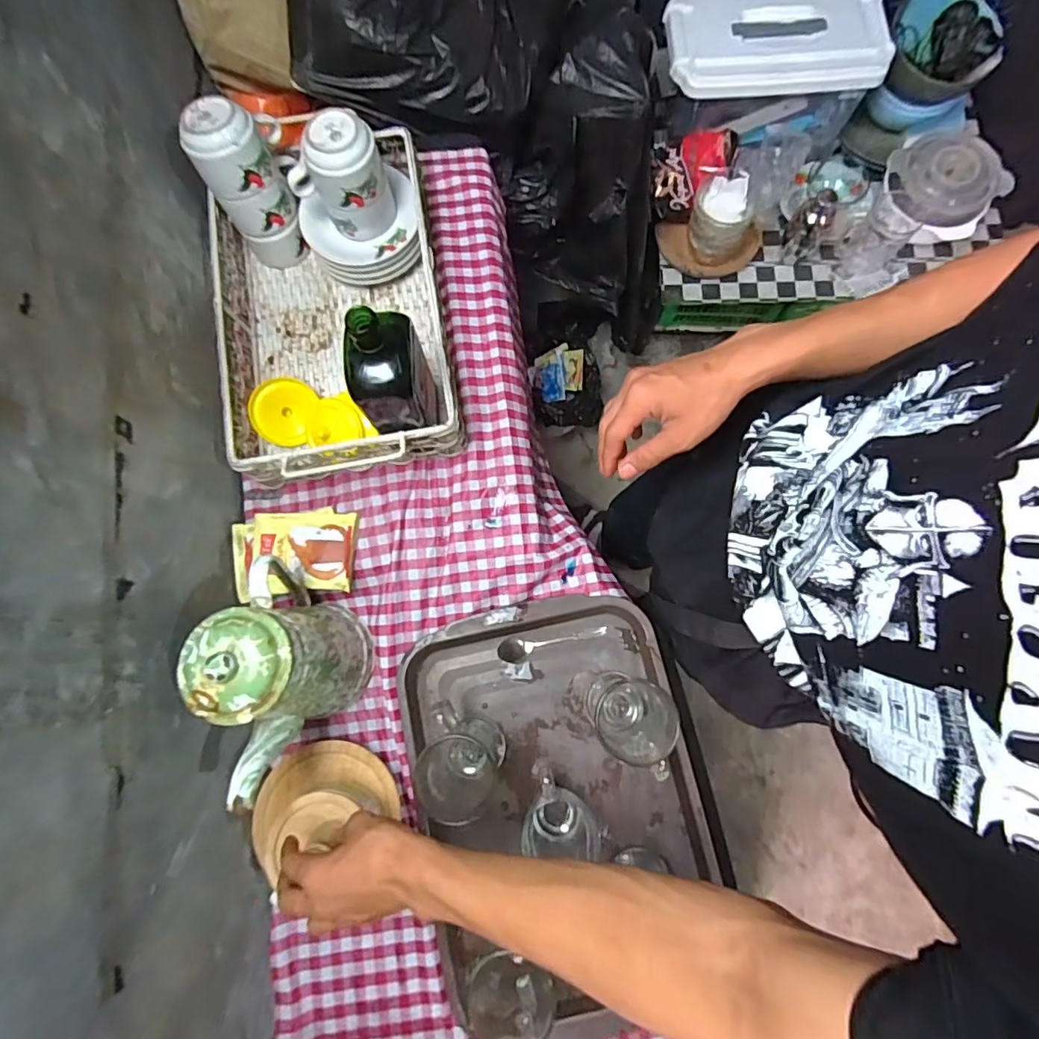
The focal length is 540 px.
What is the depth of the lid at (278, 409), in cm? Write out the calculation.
Opposite edges: (247, 405), (317, 405)
Real span across the line of sight ≈ 8.5 cm
Apparent span = 317 - 247 = 70 px
Distance = focal length * real span / apparent span = 540 * 8.5 / 70 = 65.6 cm
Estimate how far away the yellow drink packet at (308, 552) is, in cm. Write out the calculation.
Opposite edges: (252, 549), (356, 549)
Real span across the line of sight ≈ 12.0 cm
Apparent span = 356 - 252 = 104 px
Distance = focal length * real span / apparent span = 540 * 12.0 / 104 = 62.3 cm
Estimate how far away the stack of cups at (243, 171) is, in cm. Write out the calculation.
Opposite edges: (194, 100), (303, 258)
Real span across the line of sight ≈ 23.3 cm
Apparent span = sqrt((303 - 194)^2 + (258 - 100)^2) = 192 px
Distance = focal length * real span / apparent span = 540 * 23.3 / 192 = 65.5 cm
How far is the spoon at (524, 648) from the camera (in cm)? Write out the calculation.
Opposite edges: (497, 647), (606, 634)
Real span across the line of sight ≈ 13.1 cm
Apparent span = sqrt((606 - 497)^2 + (647 - 634)^2) = 110 px
Distance = focal length * real span / apparent span = 540 * 13.1 / 110 = 64.3 cm
